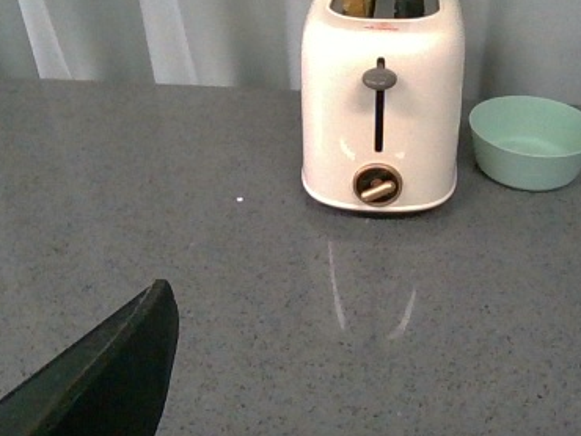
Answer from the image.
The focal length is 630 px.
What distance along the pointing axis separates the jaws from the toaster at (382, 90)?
Roughly 34.8 centimetres ahead of the tips.
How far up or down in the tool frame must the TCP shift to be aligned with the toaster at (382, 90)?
It's 10.5 centimetres down in the gripper's frame.
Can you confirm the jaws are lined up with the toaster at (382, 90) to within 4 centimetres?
no
